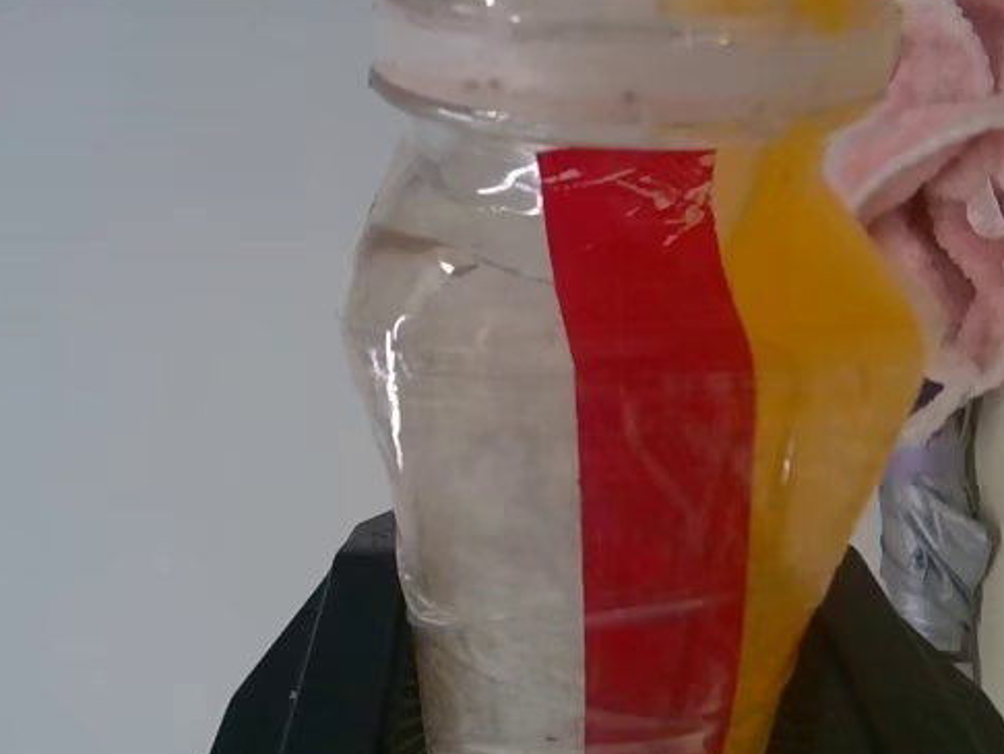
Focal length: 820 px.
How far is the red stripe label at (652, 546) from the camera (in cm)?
6.0
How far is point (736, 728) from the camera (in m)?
0.071
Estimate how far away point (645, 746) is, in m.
0.071
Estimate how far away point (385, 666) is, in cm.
6.4
